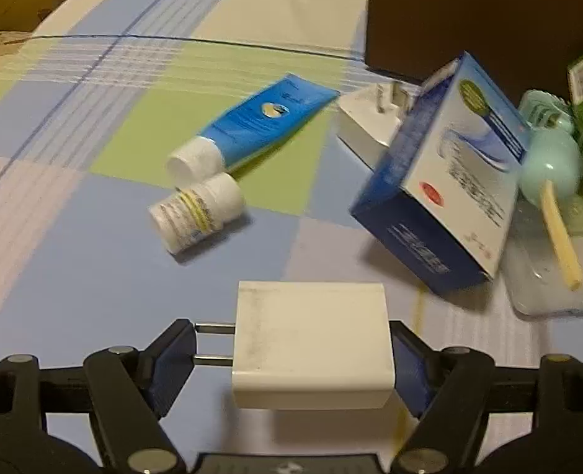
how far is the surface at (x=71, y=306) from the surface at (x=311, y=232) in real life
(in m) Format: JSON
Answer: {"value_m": 0.137}
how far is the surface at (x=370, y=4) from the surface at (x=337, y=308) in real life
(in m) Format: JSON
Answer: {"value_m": 0.249}
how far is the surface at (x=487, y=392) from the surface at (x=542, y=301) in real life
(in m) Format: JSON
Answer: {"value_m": 0.165}
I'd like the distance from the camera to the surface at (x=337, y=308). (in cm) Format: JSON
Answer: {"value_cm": 14.6}
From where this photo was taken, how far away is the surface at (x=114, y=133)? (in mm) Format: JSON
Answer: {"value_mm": 310}
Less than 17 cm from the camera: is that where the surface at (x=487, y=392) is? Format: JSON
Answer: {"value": true}
